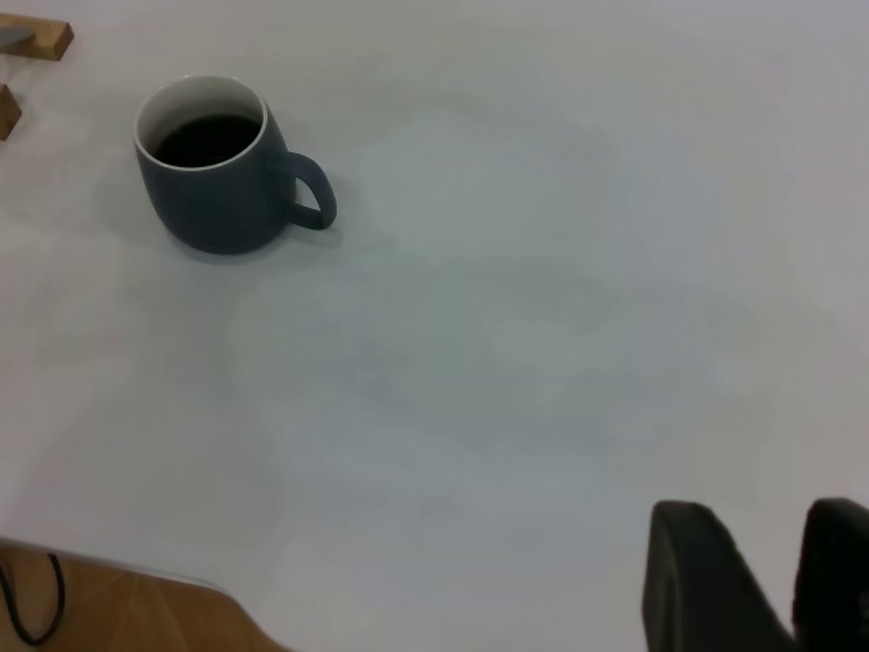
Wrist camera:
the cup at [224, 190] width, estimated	9 cm
